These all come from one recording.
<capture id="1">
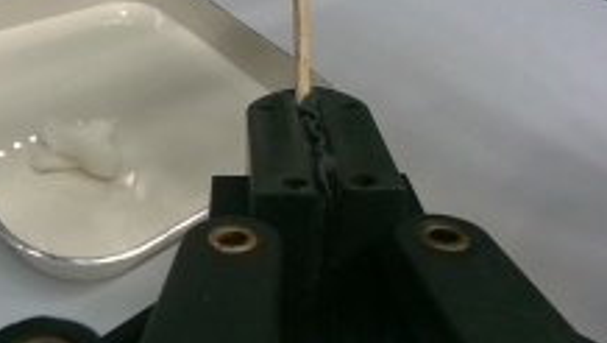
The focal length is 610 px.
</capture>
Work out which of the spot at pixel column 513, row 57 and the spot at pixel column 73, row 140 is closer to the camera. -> the spot at pixel column 73, row 140
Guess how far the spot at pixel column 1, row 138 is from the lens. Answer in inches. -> ~8.4 in
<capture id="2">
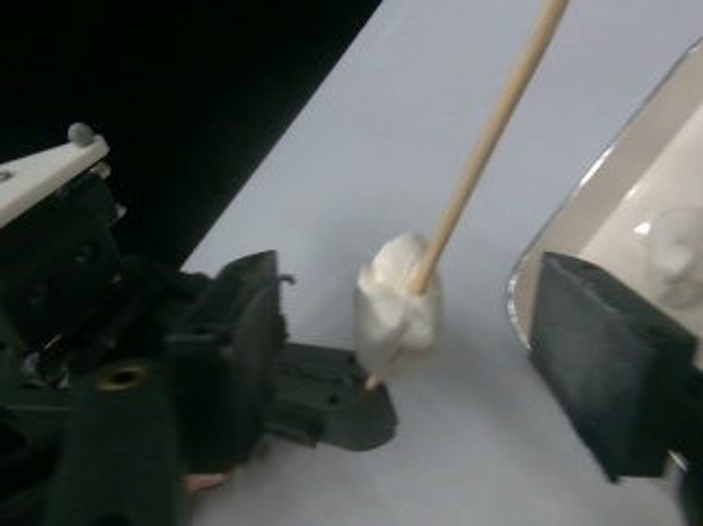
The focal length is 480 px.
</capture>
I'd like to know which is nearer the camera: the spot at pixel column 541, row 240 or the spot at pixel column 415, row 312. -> the spot at pixel column 415, row 312
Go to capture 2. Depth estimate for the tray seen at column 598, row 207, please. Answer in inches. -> ~7.2 in
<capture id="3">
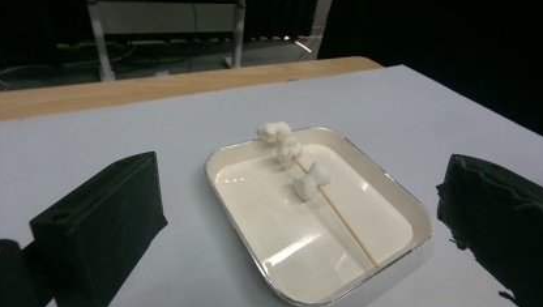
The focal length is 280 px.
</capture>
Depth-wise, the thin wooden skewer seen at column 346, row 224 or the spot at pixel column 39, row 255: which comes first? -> the spot at pixel column 39, row 255
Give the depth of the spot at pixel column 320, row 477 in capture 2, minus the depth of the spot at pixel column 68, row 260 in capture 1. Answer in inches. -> 2.3 in
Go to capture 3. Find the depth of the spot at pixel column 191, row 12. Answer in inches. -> ~60.3 in
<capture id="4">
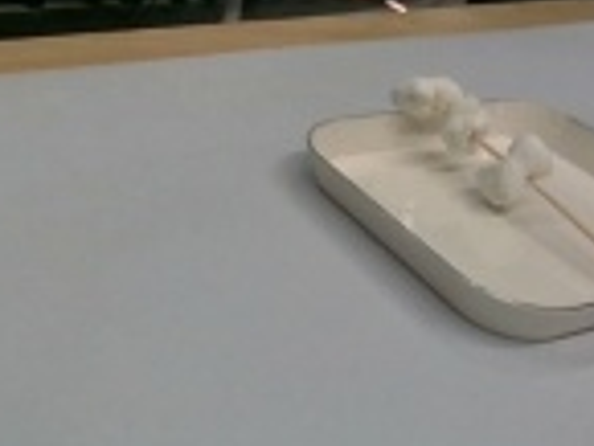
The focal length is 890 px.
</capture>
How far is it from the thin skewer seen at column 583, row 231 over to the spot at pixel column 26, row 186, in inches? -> ~9.3 in
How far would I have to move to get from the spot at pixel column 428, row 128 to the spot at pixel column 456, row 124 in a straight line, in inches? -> ~0.6 in
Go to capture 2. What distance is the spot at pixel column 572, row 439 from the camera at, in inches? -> ~6.2 in
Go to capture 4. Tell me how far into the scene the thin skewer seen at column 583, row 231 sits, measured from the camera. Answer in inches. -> ~15.7 in
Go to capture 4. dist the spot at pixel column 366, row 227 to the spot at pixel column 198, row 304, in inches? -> ~3.4 in
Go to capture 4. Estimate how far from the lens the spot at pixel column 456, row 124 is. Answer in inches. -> ~17.2 in
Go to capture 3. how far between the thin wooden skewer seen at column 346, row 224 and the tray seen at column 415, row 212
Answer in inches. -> ~2.6 in
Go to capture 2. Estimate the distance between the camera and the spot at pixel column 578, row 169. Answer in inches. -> ~8.2 in
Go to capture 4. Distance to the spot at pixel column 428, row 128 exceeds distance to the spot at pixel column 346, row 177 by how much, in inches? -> ~3.0 in
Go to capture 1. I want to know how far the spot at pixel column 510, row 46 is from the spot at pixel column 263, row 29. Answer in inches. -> ~6.5 in
